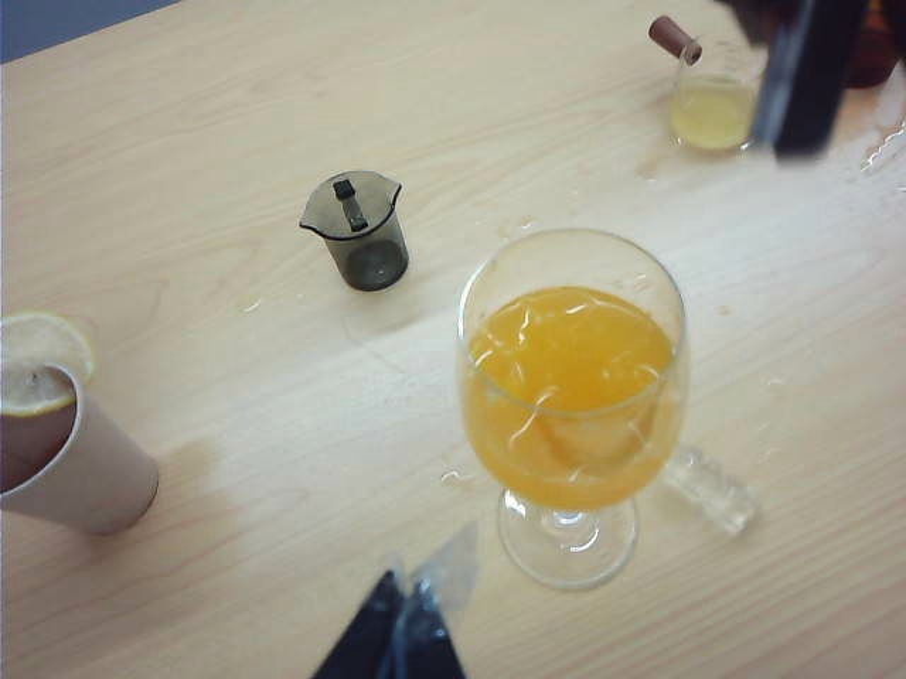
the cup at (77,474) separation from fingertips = 12 inches
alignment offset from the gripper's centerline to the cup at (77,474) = 7 inches to the left, 5 inches down
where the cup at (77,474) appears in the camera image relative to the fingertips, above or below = above
